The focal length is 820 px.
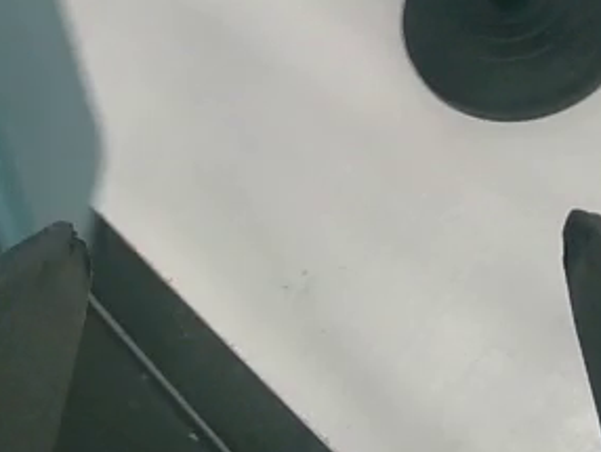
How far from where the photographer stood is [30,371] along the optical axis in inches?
4.98

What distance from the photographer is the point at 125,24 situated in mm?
488

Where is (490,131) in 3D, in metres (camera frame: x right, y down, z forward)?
(0.089, -0.044, 0.378)

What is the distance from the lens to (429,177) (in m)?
0.38

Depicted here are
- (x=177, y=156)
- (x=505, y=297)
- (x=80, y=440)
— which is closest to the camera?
(x=505, y=297)

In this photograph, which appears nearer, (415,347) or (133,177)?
(415,347)

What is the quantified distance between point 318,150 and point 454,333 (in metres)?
0.11

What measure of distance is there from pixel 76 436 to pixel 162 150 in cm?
15.1

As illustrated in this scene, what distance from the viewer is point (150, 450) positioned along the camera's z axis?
399mm

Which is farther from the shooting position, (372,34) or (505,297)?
(372,34)

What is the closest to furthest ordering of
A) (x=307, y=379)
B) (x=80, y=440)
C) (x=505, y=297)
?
(x=505, y=297) < (x=307, y=379) < (x=80, y=440)

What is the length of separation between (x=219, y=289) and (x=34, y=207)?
24.8 cm

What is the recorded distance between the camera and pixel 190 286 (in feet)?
1.38

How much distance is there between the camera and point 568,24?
362 mm

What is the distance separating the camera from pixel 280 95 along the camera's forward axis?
430 millimetres

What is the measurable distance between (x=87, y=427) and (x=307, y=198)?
155 millimetres

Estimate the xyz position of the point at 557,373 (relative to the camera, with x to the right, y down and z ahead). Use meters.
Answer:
(0.105, 0.059, 0.339)

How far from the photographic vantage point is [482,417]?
0.35m

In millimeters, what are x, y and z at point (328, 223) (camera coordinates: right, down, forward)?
(14, -2, 398)

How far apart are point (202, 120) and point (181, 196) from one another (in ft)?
0.14

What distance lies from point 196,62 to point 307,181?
10.6 centimetres

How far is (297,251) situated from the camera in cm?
40.1
